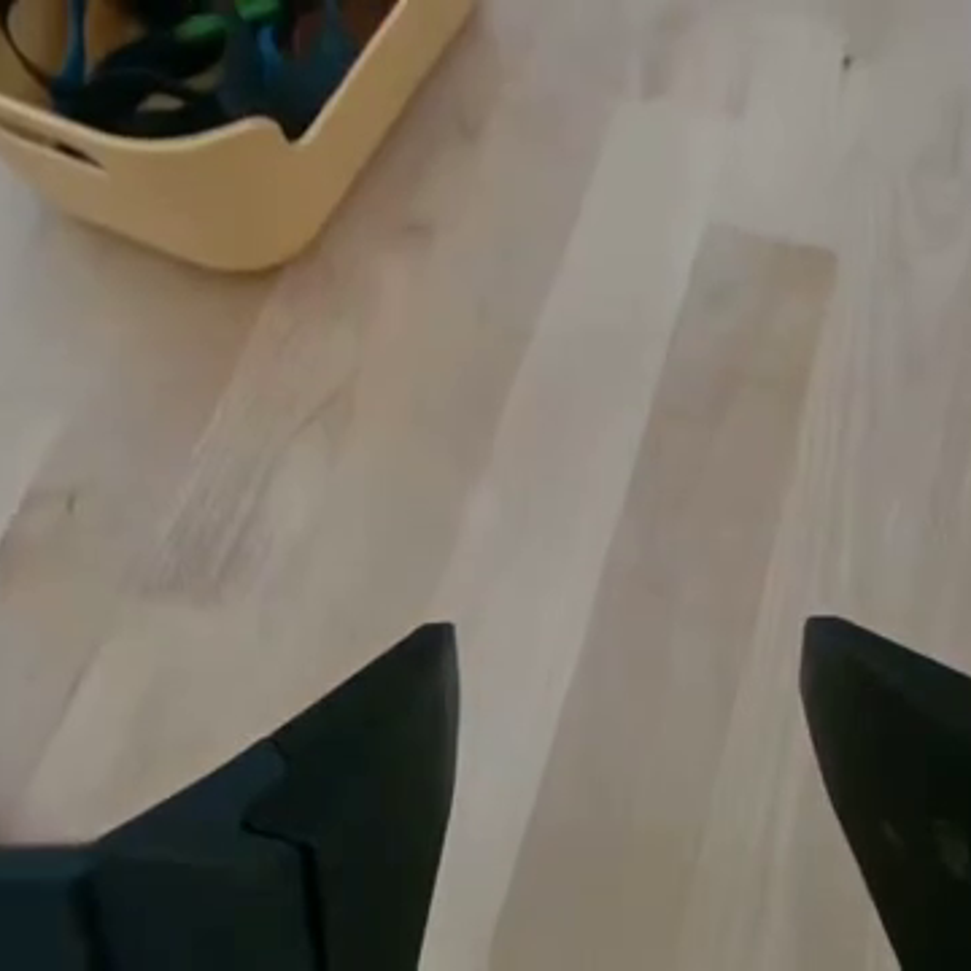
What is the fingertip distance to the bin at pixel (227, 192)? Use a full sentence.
The distance from the fingertips to the bin at pixel (227, 192) is 211 mm.

